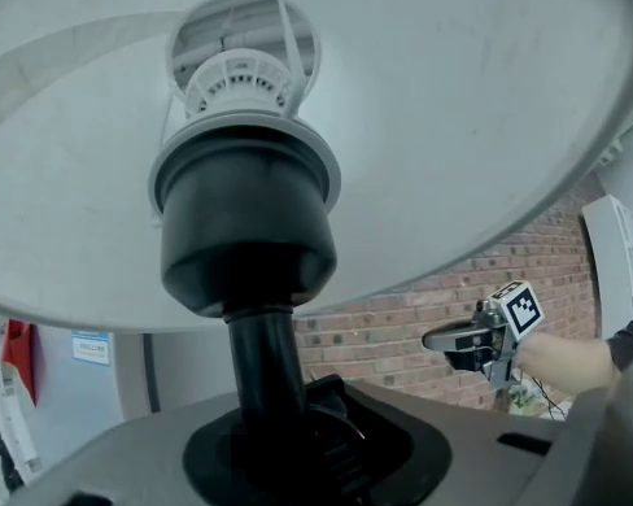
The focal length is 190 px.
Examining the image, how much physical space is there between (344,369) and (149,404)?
0.642 m

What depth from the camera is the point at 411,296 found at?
703 mm

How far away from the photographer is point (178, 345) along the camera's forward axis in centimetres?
19.8

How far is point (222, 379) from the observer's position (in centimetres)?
28.5

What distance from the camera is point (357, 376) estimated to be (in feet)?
2.047

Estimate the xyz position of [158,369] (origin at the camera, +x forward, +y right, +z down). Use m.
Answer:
(0.156, -0.176, 0.124)

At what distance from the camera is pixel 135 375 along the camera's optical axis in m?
0.115

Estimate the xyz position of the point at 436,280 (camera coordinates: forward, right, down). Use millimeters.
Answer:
(717, 479, 99)

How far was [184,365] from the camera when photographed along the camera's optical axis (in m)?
0.201

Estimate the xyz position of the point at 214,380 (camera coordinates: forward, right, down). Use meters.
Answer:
(0.260, -0.171, 0.211)

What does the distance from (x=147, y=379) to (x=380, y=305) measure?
70.3 centimetres

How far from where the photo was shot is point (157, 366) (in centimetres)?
15.6

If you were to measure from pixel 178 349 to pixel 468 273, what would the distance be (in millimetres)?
977

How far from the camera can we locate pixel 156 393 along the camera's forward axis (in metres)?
0.139

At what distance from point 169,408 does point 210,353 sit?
4.72 inches

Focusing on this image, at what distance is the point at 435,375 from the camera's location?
0.612 metres

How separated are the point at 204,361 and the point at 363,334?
0.565 meters

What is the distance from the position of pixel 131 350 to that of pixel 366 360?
2.299 ft
